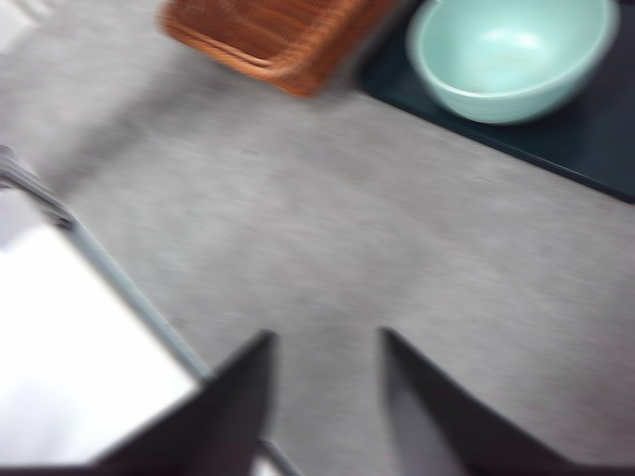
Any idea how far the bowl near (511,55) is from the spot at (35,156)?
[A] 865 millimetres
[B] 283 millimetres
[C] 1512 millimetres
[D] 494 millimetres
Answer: [D] 494 millimetres
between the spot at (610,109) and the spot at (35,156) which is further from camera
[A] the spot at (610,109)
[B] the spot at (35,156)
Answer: [B] the spot at (35,156)
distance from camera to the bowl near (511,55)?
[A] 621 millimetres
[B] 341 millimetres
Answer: [B] 341 millimetres
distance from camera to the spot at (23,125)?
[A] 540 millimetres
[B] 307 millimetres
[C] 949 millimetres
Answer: [A] 540 millimetres
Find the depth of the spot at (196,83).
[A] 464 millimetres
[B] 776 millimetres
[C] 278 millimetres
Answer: [A] 464 millimetres
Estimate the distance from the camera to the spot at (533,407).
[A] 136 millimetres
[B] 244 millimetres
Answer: [B] 244 millimetres
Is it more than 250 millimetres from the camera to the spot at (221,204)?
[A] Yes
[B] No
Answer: [A] Yes
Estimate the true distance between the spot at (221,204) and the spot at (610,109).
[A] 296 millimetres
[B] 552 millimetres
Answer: [A] 296 millimetres
